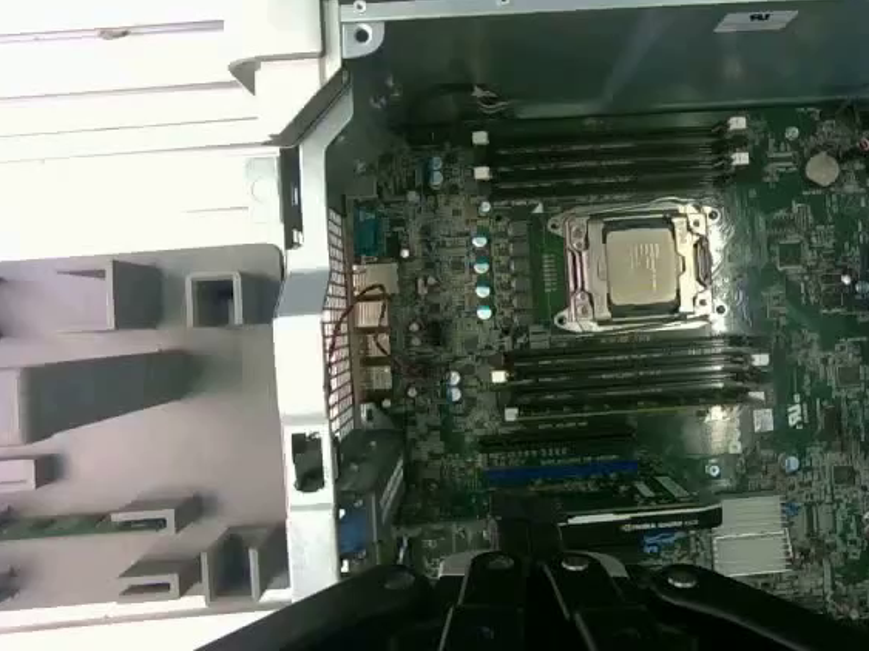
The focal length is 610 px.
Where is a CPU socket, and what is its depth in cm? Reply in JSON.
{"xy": [638, 261], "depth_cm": 35.3}
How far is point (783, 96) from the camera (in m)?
0.36
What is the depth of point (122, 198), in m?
0.37
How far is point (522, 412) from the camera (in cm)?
35.3
